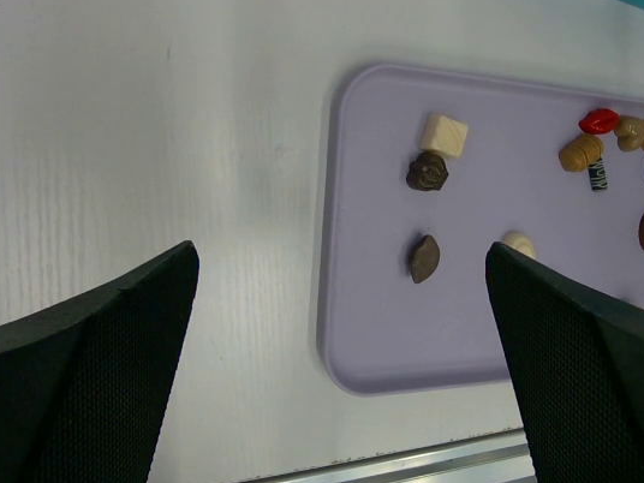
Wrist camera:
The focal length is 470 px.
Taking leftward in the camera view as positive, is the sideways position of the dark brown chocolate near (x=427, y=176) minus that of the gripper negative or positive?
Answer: negative
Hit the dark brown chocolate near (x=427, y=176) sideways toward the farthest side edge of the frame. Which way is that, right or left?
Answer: left
